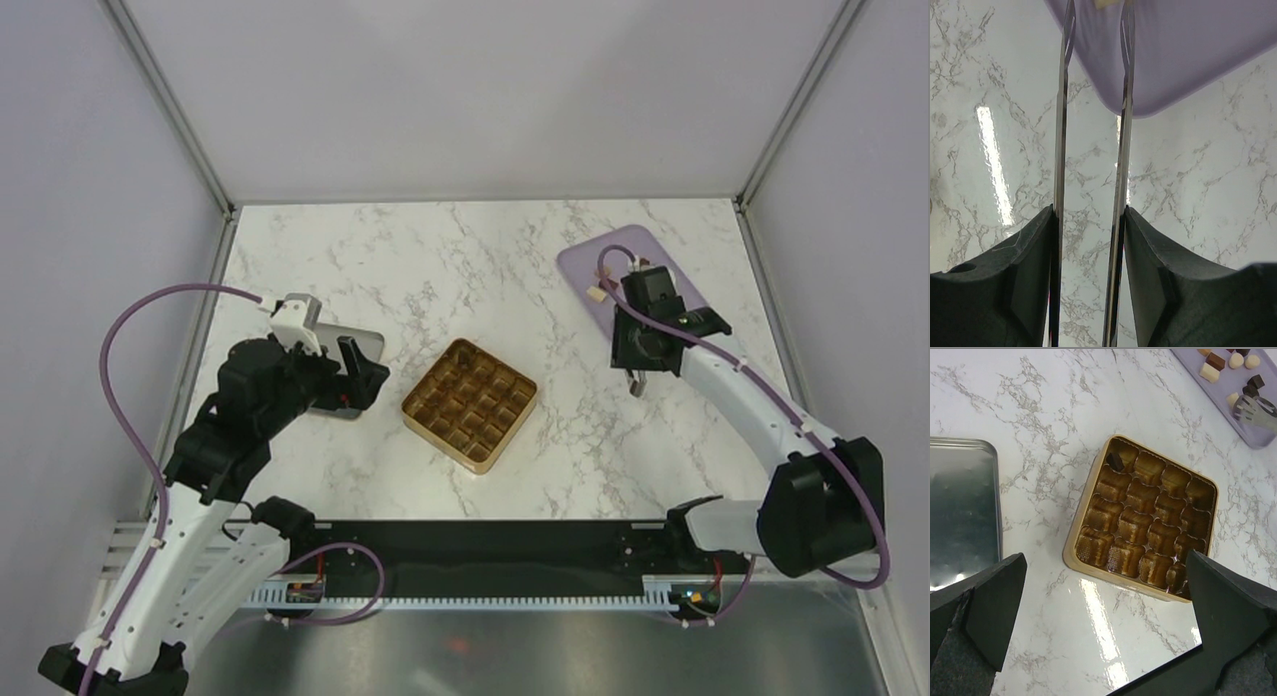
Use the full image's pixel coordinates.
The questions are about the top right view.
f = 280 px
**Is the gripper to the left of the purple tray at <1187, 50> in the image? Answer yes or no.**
Yes

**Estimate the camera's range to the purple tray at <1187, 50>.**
In camera coordinates, the purple tray at <1187, 50> has a depth of 21.6 cm.

